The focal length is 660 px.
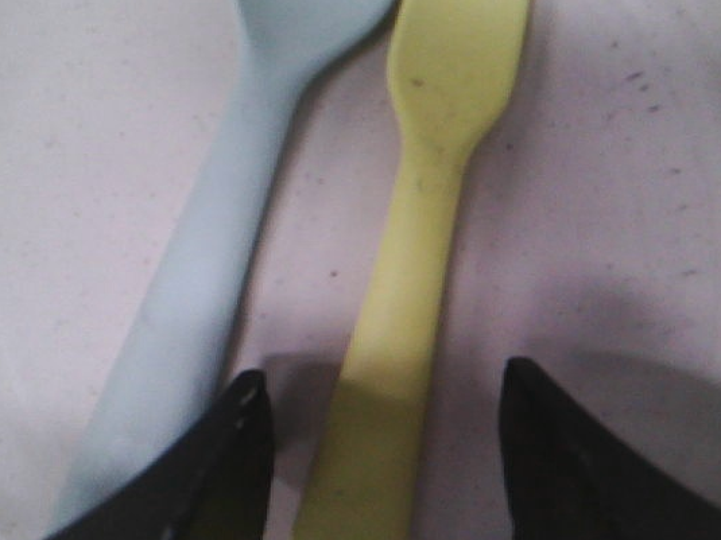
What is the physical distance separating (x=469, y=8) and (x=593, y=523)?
0.306 ft

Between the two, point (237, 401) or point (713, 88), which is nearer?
point (237, 401)

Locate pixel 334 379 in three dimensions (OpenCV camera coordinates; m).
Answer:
(-0.005, 0.022, 0.134)

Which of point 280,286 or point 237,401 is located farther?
point 280,286

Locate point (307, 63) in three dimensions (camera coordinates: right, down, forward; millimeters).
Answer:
(-10, -40, 128)

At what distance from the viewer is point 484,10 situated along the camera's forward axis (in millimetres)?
125

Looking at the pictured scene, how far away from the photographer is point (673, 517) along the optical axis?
0.069 meters

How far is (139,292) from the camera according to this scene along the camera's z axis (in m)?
0.133

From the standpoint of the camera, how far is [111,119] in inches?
5.18

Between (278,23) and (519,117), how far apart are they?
0.052 metres

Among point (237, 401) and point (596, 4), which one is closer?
point (237, 401)

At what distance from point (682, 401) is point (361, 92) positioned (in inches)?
3.43

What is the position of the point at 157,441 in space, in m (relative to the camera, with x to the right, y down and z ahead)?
(-0.037, 0.031, 0.124)

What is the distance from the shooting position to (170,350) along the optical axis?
0.415ft

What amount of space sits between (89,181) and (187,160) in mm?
19

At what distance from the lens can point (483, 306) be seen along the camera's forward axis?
0.135 meters

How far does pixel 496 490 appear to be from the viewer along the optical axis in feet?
0.440

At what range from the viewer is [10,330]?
5.19 inches

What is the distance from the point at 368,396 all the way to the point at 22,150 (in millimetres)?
82

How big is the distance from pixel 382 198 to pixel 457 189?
1.7cm

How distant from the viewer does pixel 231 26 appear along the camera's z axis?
13.2 cm
